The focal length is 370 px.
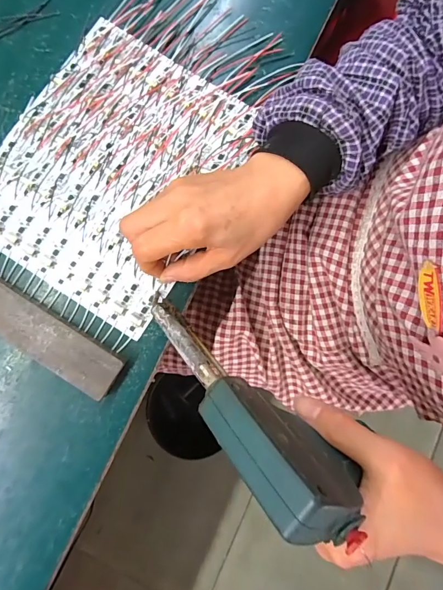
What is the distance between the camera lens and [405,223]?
0.252 meters

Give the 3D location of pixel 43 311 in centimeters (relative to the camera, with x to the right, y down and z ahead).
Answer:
(-14.1, 1.1, 28.4)

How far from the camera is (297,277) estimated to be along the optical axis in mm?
408

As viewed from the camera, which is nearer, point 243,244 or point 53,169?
point 243,244

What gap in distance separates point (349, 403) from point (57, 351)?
336mm

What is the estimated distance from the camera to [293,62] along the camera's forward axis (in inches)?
12.78

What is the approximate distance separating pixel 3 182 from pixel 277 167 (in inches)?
9.18

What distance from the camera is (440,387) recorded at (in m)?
0.270

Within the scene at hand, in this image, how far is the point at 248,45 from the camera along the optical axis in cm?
32.3

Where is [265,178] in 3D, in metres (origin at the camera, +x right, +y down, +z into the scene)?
(0.031, -0.085, 0.256)

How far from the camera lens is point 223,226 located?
243 millimetres

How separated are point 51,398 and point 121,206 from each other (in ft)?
0.543

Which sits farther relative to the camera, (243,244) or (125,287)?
(125,287)

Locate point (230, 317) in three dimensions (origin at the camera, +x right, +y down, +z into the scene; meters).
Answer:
(0.009, 0.022, 0.415)

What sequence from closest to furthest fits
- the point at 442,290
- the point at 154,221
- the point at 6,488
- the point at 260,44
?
the point at 442,290, the point at 154,221, the point at 6,488, the point at 260,44

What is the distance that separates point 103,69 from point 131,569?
1.102 m

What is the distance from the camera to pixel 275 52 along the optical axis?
12.81 inches

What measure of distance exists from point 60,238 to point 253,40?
25.9cm

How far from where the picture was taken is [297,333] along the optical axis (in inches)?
16.43

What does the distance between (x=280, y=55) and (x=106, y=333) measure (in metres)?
0.301

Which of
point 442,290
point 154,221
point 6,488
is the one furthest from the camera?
point 6,488

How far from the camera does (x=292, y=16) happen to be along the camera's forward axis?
12.98 inches

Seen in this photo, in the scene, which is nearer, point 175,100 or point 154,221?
point 154,221
